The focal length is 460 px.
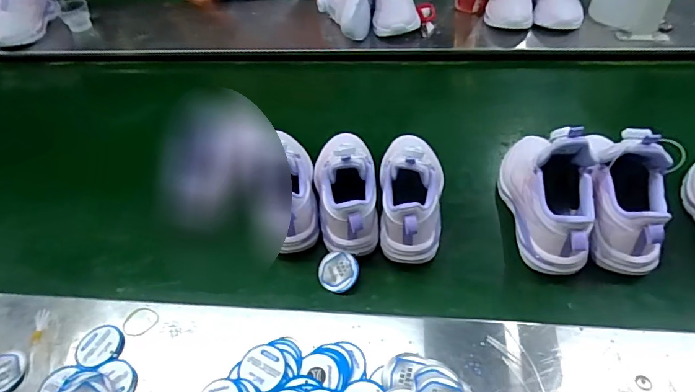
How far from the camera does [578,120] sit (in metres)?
0.81

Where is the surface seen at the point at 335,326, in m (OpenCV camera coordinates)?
(-0.013, 0.139, 0.486)

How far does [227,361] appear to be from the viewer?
1.519ft

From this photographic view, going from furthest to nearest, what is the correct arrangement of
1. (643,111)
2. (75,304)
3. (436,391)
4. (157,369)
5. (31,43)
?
(31,43), (643,111), (75,304), (157,369), (436,391)

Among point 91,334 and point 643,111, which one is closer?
point 91,334

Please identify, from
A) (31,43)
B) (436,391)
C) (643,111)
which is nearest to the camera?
(436,391)

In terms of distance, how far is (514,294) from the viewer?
1.755ft

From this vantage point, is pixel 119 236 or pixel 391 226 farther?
pixel 119 236

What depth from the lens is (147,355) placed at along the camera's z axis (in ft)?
1.56

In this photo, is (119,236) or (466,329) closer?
(466,329)

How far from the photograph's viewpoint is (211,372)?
0.46 metres

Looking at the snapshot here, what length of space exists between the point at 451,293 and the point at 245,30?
856 mm

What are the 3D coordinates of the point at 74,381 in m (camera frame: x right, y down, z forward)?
(-0.267, 0.181, 0.446)

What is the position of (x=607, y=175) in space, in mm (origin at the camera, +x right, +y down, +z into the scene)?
(301, -23, 528)

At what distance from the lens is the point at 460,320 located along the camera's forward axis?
486 millimetres

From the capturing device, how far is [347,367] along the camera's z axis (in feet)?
1.48

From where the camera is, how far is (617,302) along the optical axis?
52.8 cm

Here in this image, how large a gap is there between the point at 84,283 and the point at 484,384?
500 mm

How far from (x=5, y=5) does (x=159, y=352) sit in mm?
818

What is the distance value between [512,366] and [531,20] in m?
0.68

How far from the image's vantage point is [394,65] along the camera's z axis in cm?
84.3

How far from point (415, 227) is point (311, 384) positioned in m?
0.20

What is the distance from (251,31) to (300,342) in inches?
34.38
